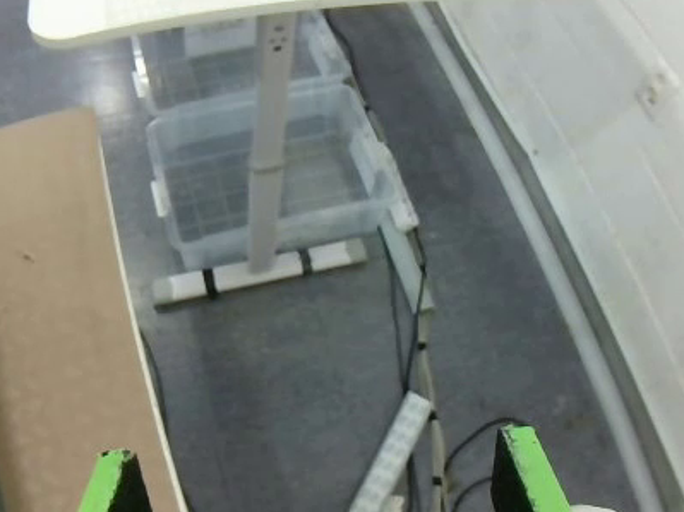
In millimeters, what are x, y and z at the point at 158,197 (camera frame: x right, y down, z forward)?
(-418, -136, 1380)

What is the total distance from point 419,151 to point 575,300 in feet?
1.865

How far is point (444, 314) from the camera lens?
144.6 centimetres

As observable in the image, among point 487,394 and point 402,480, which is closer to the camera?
point 402,480

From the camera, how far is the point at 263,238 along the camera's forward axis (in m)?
1.294

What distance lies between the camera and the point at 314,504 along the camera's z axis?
1.217 meters

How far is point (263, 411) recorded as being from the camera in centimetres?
129.4

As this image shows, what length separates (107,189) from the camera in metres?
0.475

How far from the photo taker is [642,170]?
1.194 m

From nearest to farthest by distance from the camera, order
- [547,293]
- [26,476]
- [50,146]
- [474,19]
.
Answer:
[26,476], [50,146], [547,293], [474,19]

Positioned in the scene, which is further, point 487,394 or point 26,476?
point 487,394

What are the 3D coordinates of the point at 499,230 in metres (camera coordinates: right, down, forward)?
(0.406, -0.069, 1.576)

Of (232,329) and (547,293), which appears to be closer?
(232,329)

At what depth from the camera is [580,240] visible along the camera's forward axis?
4.829 feet

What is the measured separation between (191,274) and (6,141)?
3.025 feet

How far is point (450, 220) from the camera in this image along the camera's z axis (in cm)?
157.1

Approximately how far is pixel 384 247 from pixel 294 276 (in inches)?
9.40

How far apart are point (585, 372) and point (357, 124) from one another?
829 millimetres

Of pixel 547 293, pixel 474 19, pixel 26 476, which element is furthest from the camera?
pixel 474 19

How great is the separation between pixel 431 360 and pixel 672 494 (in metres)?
0.662

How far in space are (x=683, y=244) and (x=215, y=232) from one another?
1040 millimetres

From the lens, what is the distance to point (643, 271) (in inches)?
49.35

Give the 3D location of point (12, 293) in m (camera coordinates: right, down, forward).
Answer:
(-0.248, 0.025, 0.425)
